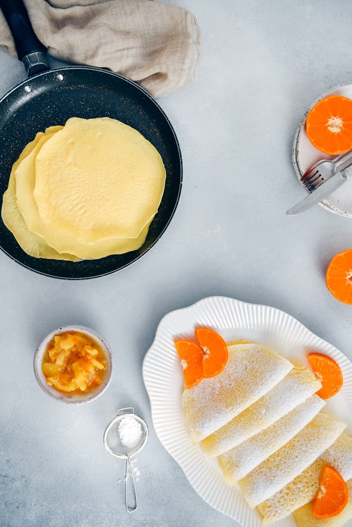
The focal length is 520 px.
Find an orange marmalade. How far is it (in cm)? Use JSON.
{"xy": [74, 363], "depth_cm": 65.3}
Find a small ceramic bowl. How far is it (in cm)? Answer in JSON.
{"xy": [68, 395], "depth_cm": 65.2}
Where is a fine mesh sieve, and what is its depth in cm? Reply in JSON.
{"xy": [126, 444], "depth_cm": 68.9}
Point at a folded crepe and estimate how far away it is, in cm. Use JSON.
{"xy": [263, 411], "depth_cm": 65.9}
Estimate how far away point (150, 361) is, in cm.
66.7
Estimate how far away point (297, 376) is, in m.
0.670
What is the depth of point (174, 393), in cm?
68.2
